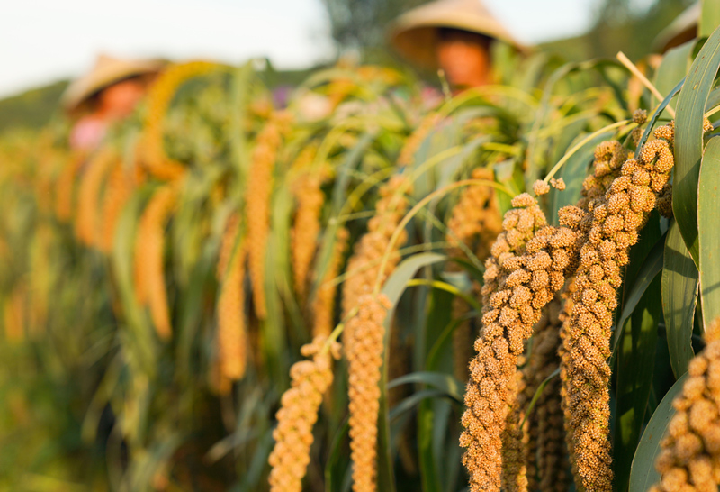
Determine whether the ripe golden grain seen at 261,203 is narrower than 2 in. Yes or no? Yes.
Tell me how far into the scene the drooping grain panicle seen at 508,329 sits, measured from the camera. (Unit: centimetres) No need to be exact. 46
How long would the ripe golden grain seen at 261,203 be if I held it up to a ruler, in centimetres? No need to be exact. 25
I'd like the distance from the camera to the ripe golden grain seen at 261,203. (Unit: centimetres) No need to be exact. 89
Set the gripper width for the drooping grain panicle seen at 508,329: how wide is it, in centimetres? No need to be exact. 3
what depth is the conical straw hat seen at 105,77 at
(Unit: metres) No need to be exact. 2.51
